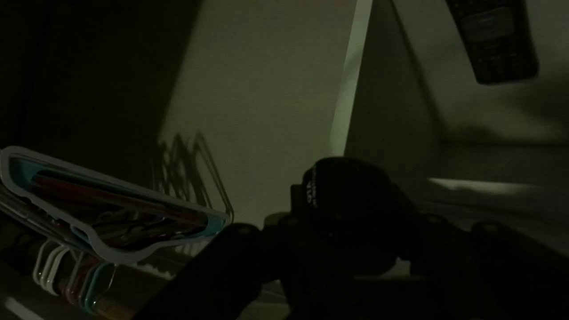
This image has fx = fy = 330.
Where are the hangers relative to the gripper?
To the left of it
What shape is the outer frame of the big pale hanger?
It is roughly triangular with rounded corners.
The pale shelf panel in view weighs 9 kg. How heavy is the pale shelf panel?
The pale shelf panel weighs 9 kg.
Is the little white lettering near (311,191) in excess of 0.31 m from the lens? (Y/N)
N
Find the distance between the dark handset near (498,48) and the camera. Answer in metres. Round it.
about 0.28 m
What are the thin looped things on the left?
They are clothes hangers in several colours.
